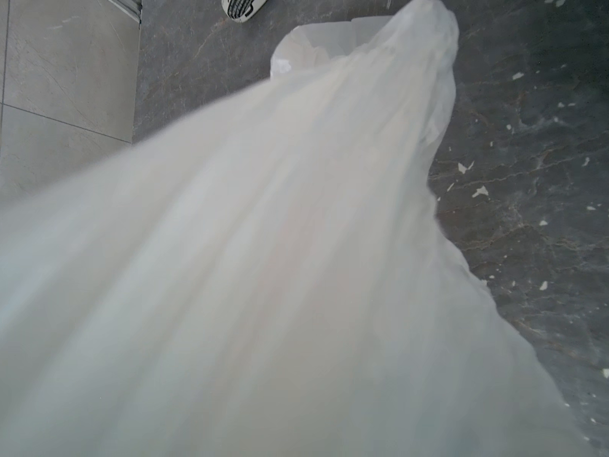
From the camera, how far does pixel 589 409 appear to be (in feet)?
0.661

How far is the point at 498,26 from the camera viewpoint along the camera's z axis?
23.0 cm

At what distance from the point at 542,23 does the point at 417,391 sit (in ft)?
0.939

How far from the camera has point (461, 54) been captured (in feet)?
0.792

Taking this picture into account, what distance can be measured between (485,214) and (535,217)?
32mm

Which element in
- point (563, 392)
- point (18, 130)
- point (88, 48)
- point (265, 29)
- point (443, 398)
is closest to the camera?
point (443, 398)

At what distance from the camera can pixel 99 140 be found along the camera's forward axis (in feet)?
1.703

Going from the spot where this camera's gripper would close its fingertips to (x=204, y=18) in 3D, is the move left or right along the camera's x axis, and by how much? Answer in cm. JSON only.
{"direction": "left", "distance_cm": 15.8}

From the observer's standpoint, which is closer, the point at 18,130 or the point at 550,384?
the point at 550,384

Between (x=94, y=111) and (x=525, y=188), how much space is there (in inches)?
28.07

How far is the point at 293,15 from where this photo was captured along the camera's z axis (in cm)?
32.6

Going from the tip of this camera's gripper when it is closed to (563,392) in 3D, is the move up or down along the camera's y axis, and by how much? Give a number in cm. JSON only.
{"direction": "down", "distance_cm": 6.4}

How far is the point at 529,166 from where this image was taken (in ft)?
0.719

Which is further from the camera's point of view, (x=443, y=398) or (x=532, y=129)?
(x=532, y=129)

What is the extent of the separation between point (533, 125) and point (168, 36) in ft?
1.841

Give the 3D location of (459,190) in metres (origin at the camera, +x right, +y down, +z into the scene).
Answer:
(0.138, -0.032, 0.241)

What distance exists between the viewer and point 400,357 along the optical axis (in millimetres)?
144

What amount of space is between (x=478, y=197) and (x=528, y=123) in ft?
0.206

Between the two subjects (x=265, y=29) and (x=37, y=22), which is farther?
(x=37, y=22)

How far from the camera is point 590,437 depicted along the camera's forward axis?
201 mm

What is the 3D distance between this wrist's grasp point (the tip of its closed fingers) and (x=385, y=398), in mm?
70

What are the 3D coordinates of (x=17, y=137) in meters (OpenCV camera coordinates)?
(-0.505, -0.149, 0.413)

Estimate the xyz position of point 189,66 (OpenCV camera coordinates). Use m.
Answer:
(-0.199, -0.258, 0.425)

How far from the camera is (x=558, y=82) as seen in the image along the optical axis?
0.212 meters

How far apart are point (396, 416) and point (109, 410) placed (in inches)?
5.32

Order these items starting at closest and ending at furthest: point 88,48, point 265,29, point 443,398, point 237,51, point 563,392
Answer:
point 443,398 → point 563,392 → point 265,29 → point 237,51 → point 88,48

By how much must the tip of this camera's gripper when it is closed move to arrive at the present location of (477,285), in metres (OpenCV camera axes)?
(0.155, -0.004, 0.138)
